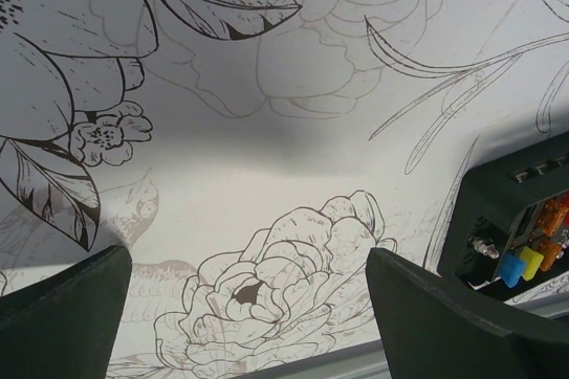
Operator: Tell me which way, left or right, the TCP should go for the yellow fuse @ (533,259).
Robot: right
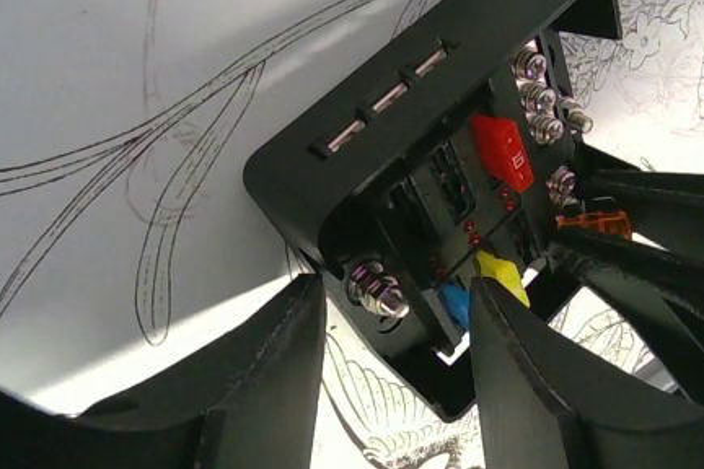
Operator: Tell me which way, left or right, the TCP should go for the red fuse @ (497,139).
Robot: right
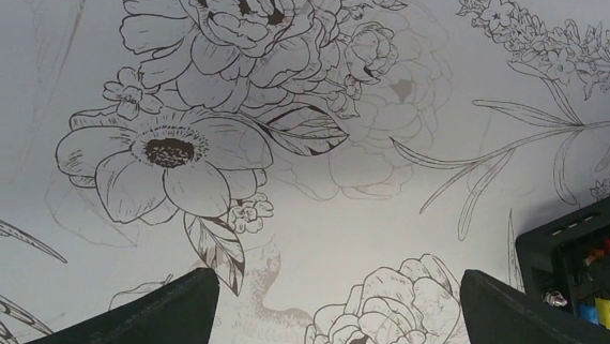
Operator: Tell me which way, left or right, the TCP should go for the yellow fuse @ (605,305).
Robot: right
